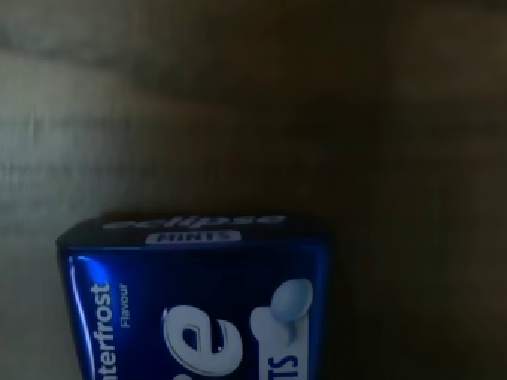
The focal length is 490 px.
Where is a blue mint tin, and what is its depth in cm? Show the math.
Pixel: (197, 288)
Opposite edges: (83, 372), (317, 368)
Apparent size = √((317 - 83)² + (372 - 368)²) = 234 px
Real size ≈ 3.5 cm
Depth = focal length × real size / apparent size = 490 × 3.5 / 234 = 7.3 cm
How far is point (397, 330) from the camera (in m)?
0.094
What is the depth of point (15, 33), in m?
0.078
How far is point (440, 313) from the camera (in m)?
0.093
